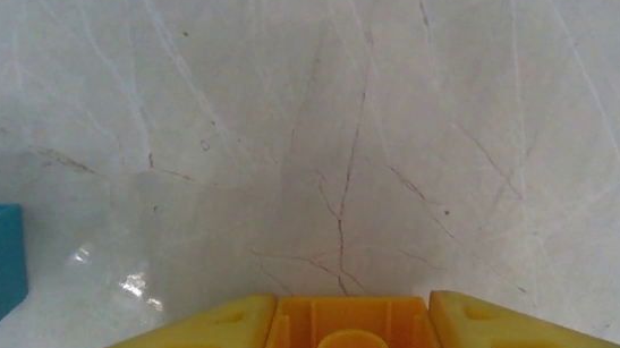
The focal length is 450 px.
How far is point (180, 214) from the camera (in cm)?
9.0
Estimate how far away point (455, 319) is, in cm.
7.6
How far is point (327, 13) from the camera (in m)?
0.088
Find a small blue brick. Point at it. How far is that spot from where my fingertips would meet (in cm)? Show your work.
Where the fingertips would meet: at (352, 317), depth: about 9.3 cm
Small blue brick: at (13, 246), depth: about 8.1 cm
Forward = object depth - fingertip depth = 8.1 - 9.3 = -1.2 cm
Right of the fingertips: about -6.3 cm
Down from the fingertips: about -1.7 cm
Distance = sqrt(forward^2 + right^2 + down^2) = sqrt((-1.2)^2 + (-6.3)^2 + (-1.7)^2) = 6.6 cm
